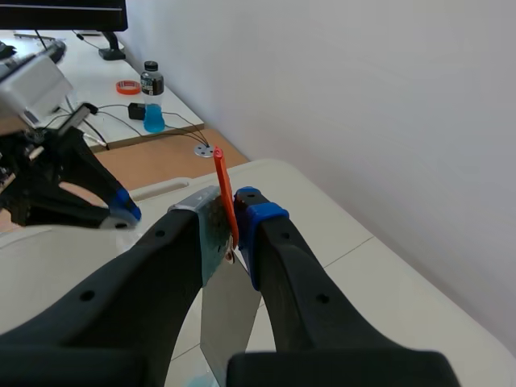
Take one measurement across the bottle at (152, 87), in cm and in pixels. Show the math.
Actual size ≈ 22.5 cm
Opposite edges: (150, 61), (156, 132)
Apparent size = √((156 − 150)² + (132 − 61)²) = 71 px
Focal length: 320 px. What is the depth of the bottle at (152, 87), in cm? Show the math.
Distance = focal length × actual size ÷ apparent size = 320 × 22.5 ÷ 71 = 101.4 cm
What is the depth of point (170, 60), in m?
1.242
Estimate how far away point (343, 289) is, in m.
0.463
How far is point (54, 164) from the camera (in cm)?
25.0
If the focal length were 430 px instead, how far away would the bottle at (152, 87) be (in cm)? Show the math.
Distance = focal length × actual size ÷ apparent size = 430 × 22.5 ÷ 71 = 136.3 cm
